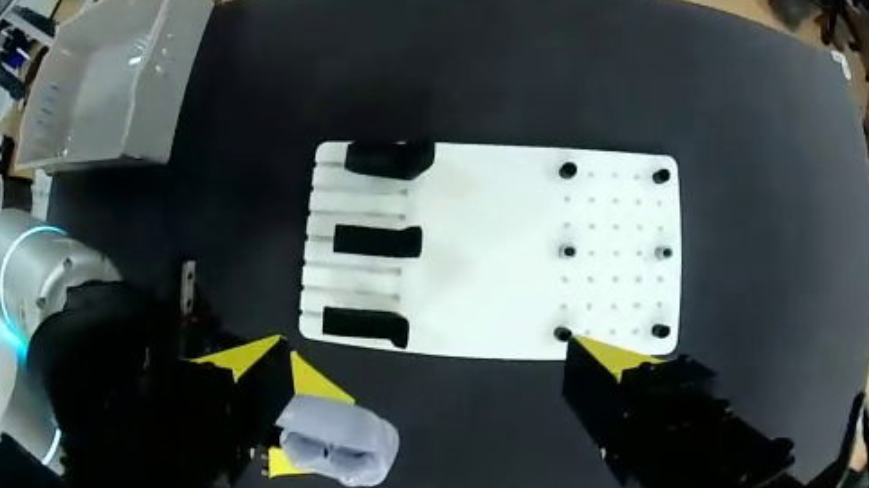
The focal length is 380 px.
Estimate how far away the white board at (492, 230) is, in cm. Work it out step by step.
Physical span ~ 15.7 cm
Opposite edges: (488, 356), (496, 146)
Apparent span = sqrt((496 - 488)**2 + (356 - 146)**2) = 210 px
Distance from the camera = focal length * physical span / apparent span = 380 * 15.7 / 210 = 28.4 cm
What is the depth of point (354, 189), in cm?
29.0
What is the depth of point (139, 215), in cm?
32.1
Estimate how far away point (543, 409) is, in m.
0.254
